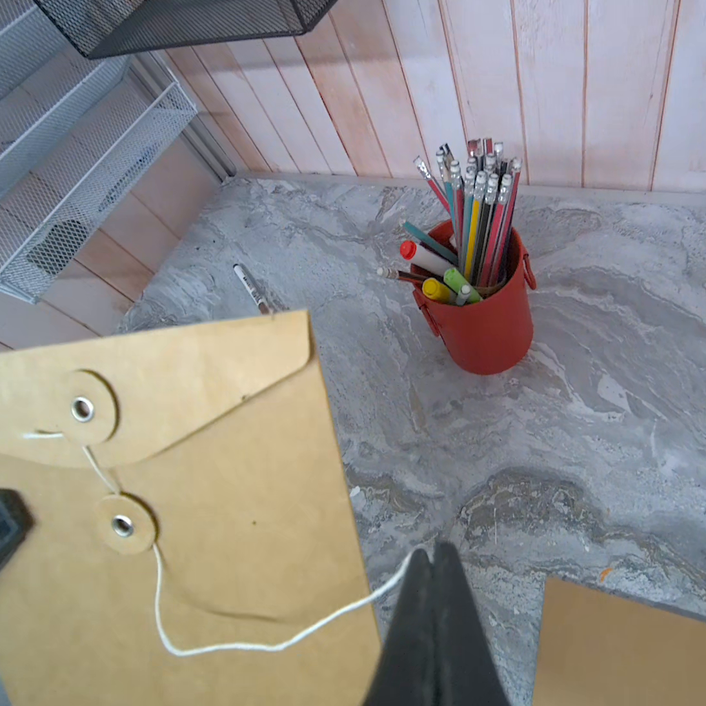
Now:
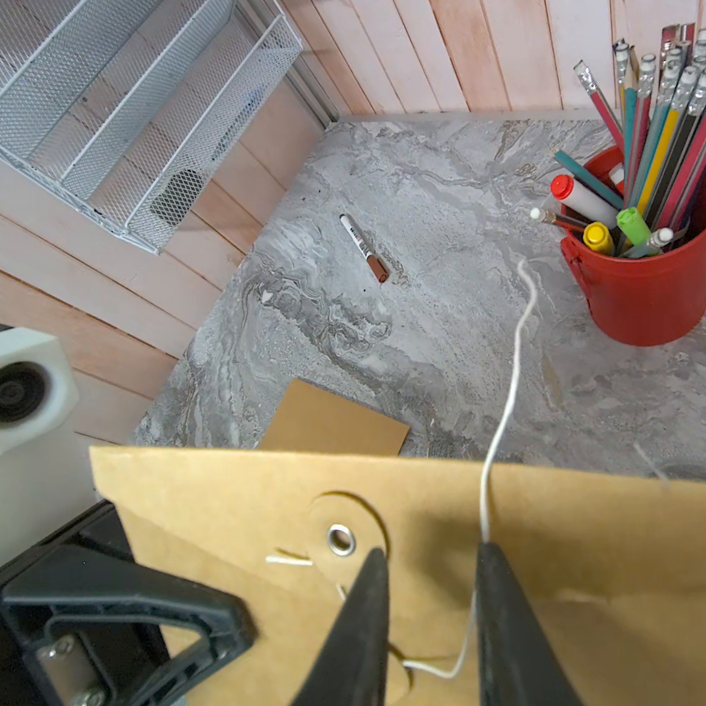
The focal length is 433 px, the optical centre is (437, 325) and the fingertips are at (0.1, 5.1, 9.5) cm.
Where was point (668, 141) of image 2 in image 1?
[475, 220]
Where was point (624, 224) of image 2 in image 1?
[448, 279]
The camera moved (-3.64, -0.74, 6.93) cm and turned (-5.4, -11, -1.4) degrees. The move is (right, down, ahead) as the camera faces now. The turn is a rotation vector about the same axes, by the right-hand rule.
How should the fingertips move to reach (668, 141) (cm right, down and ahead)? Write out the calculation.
Match in image 1: (475, 220)
Lens distortion: small
Corrected for the turn = (475, 220) rotated by (5.4, 11, 1.4) degrees = (567, 173)
Disparity in x = 567 − 668 = -101 px
Pixels from centre = 567 − 437 = 130 px
Depth = (focal length × move right − pixels from centre × move ahead) / disparity = (433 × (-3.64) − 130 × 6.93) / (-101) = (-1576.12 − 900.9) / (-101) = -2477.02 / (-101) = 24.5 cm
Right of the camera ≈ 13.1 cm
Down from the camera ≈ -9.8 cm
Offset = (right, down, depth) − fingertips = (13.1, -9.8, 24.5) − (0.1, 5.1, 9.5) = (13.0, -14.9, 15.0) cm
If I closed now, would that point be between the fingertips? no
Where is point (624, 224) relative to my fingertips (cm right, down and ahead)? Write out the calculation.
Match in image 1: (448, 279)
Lens distortion: small
Corrected for the turn = (448, 279) rotated by (5.4, 11, 1.4) degrees = (535, 237)
Disparity in x = 535 − 624 = -89 px
Pixels from centre = 535 − 437 = 98 px
Depth = (focal length × move right − pixels from centre × move ahead) / disparity = (433 × (-3.64) − 98 × 6.93) / (-89) = (-1576.12 − 679.14) / (-89) = -2255.26 / (-89) = 25.3 cm
Right of the camera ≈ 11.0 cm
Down from the camera ≈ -5.5 cm
Offset = (right, down, depth) − fingertips = (11.0, -5.5, 25.3) − (0.1, 5.1, 9.5) = (10.9, -10.6, 15.8) cm
If I closed now, would that point be between the fingertips? no
